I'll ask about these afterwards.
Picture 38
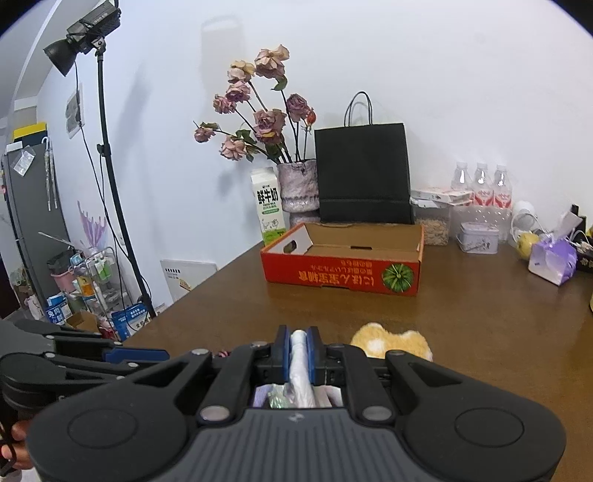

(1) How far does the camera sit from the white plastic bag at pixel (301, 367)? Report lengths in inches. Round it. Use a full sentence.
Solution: In camera coordinates, the white plastic bag at pixel (301, 367) has a depth of 4 in.
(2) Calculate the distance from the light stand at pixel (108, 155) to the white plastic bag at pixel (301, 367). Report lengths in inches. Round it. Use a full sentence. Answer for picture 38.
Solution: The white plastic bag at pixel (301, 367) lies at a distance from the light stand at pixel (108, 155) of about 38 in.
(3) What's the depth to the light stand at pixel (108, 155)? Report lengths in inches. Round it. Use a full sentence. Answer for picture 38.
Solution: The camera sees the light stand at pixel (108, 155) at a depth of 28 in.
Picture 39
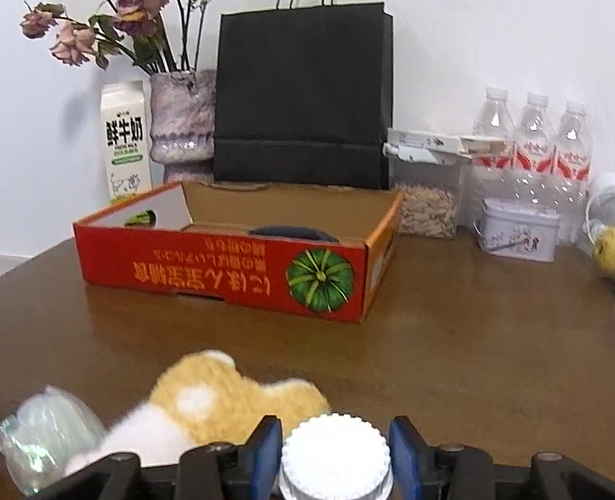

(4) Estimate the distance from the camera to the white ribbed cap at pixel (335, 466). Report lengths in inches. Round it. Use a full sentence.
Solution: The depth at the white ribbed cap at pixel (335, 466) is 5 in.
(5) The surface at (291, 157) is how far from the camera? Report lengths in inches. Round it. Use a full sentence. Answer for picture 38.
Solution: Measured from the camera, the surface at (291, 157) is 31 in away.
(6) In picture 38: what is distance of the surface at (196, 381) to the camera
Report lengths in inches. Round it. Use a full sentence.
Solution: The surface at (196, 381) is at a depth of 3 in.
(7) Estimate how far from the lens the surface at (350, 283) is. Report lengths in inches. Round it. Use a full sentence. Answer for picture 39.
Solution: The surface at (350, 283) appears at a camera distance of 15 in.
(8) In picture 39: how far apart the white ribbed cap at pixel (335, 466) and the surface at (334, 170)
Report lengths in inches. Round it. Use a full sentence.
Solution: Measured point to point, the white ribbed cap at pixel (335, 466) and the surface at (334, 170) are 21 in apart.
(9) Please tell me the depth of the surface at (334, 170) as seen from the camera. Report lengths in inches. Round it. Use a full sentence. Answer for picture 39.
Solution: In camera coordinates, the surface at (334, 170) has a depth of 24 in.
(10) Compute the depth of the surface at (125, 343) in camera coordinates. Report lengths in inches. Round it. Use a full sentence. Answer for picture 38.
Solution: The surface at (125, 343) is at a depth of 18 in.
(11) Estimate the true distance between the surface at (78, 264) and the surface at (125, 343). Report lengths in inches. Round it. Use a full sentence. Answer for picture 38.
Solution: The surface at (78, 264) and the surface at (125, 343) are 64 in apart.
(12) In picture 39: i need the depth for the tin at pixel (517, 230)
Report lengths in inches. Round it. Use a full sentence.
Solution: The tin at pixel (517, 230) lies at roughly 21 in from the camera.
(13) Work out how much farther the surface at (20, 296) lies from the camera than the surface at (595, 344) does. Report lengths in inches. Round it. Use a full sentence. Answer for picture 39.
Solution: The distance from the camera to the surface at (20, 296) minus the distance to the surface at (595, 344) comes out to 4 in.
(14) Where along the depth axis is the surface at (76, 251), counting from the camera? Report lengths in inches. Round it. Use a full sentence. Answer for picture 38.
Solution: The surface at (76, 251) appears at a camera distance of 73 in.
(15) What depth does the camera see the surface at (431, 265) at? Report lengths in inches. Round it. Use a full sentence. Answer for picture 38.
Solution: Seen from the camera, the surface at (431, 265) lies at a depth of 23 in.
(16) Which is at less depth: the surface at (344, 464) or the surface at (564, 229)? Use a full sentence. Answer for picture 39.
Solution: Between the surface at (344, 464) and the surface at (564, 229), the lens is nearest to the surface at (344, 464).
